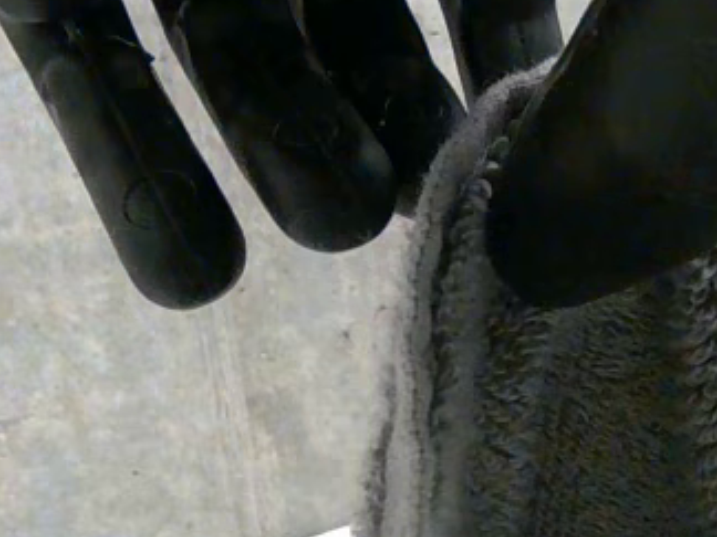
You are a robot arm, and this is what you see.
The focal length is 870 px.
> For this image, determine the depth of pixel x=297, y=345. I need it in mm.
687 mm
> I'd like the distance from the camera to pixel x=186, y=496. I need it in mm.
647 mm
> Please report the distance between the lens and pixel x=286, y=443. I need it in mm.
681 mm
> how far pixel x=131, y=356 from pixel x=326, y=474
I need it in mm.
181 mm
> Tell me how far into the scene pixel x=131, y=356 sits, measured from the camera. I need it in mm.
630 mm
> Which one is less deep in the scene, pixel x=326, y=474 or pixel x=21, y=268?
pixel x=21, y=268
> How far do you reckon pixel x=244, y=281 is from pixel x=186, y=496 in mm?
164 mm
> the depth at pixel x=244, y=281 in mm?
668 mm
